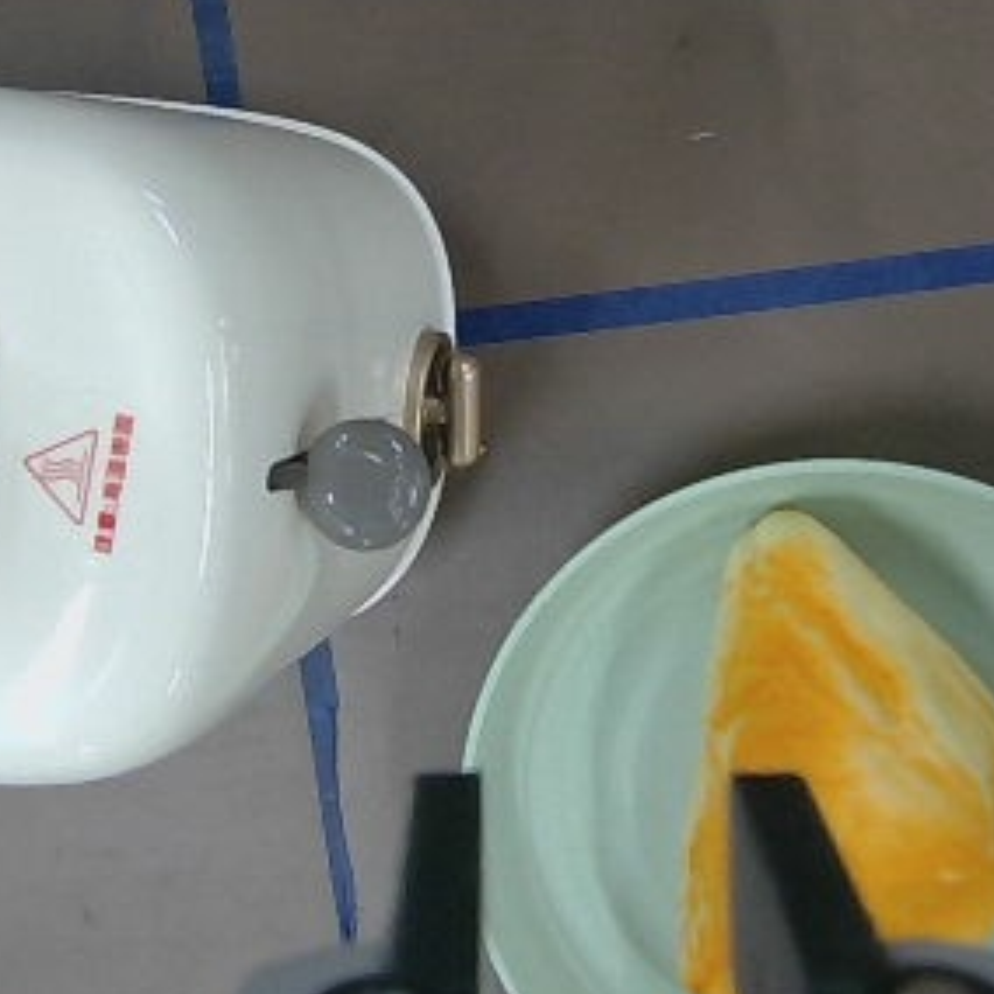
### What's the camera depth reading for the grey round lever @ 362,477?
29.0 centimetres.

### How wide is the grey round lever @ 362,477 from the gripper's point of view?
2.3 centimetres.

